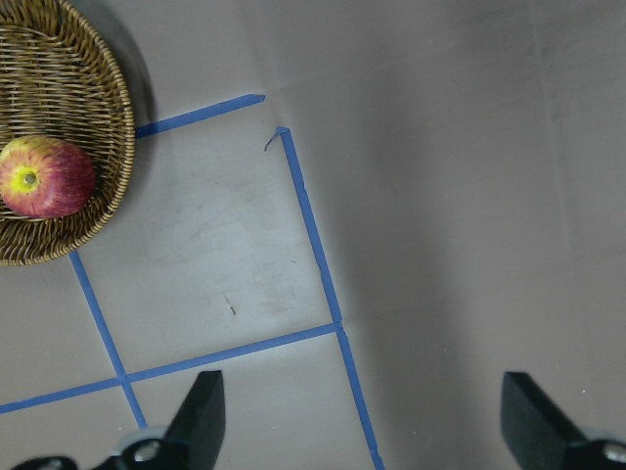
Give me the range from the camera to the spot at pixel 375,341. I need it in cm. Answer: 45.7 centimeters
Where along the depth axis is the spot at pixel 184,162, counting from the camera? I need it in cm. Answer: 41.5 centimeters
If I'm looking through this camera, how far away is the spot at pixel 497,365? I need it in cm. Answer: 46.3 centimeters
